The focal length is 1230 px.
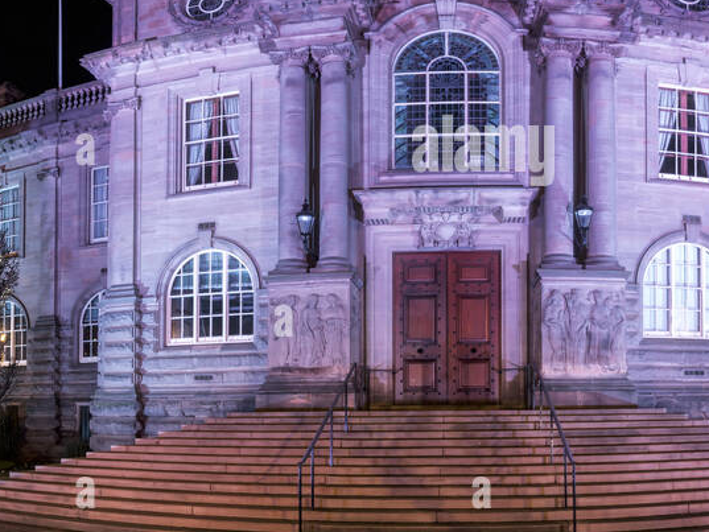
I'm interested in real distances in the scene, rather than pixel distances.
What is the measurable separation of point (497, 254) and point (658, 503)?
286 inches

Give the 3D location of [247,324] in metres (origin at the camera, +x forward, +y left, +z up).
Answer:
(27.51, 2.32, -1.27)

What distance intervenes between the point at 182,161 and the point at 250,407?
6.13 m

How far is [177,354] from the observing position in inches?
1106

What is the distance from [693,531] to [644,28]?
12.4 metres

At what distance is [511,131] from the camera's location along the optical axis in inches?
965

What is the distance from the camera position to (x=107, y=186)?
116ft

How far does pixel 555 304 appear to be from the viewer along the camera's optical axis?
23715mm

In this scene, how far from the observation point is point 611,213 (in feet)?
80.5

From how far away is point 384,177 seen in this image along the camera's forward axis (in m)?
24.8

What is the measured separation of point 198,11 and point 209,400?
9.07m

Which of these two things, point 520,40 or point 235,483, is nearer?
point 235,483

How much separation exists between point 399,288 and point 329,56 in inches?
198

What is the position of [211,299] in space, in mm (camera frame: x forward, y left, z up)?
(27949, 3149, -724)

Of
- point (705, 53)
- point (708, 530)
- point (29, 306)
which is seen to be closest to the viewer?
point (708, 530)

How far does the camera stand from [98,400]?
29.5 meters

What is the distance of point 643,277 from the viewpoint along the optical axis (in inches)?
1024

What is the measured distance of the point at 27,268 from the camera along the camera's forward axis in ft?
125

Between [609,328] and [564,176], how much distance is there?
317 cm

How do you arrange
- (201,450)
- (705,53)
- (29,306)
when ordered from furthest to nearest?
(29,306), (705,53), (201,450)

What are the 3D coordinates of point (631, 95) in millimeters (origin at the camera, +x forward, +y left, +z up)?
(26187, -6031, 3708)

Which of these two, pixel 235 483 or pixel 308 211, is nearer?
pixel 235 483

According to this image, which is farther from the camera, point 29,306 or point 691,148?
point 29,306
